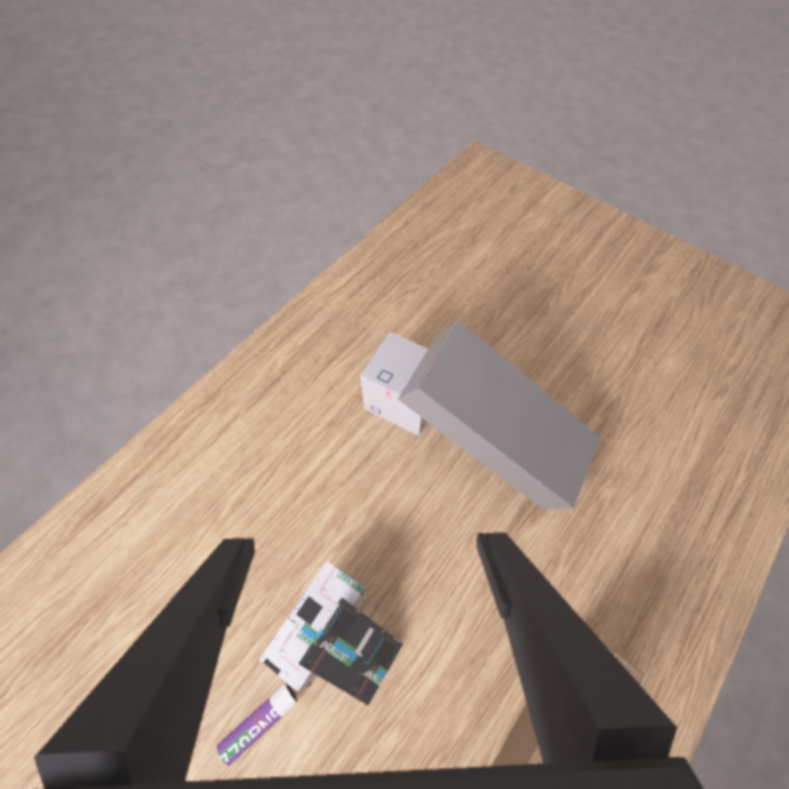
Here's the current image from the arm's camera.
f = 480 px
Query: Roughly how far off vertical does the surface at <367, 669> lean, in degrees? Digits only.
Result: 39
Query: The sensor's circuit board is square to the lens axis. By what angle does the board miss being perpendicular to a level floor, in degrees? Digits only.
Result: 62
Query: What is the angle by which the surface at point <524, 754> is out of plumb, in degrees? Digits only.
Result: 1
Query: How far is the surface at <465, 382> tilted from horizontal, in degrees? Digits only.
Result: 27
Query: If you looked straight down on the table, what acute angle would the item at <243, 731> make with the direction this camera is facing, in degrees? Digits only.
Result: 50
